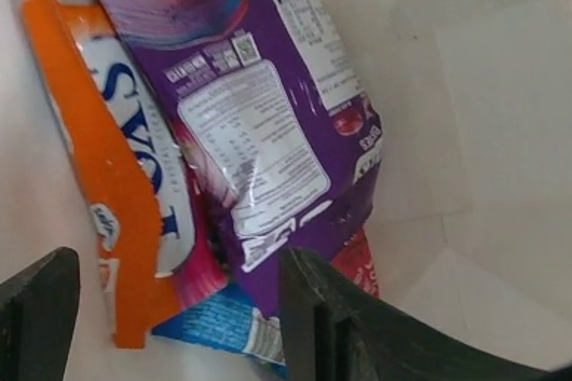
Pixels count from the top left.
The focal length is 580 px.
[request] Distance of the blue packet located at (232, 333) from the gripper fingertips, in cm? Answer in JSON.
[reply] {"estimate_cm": 11.6}
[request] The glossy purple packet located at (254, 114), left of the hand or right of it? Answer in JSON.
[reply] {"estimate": "right"}
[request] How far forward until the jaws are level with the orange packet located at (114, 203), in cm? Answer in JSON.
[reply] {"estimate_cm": 6.2}
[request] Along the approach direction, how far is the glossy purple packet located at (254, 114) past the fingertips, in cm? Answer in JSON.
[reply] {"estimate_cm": 10.1}
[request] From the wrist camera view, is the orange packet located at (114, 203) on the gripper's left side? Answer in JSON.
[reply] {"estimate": true}
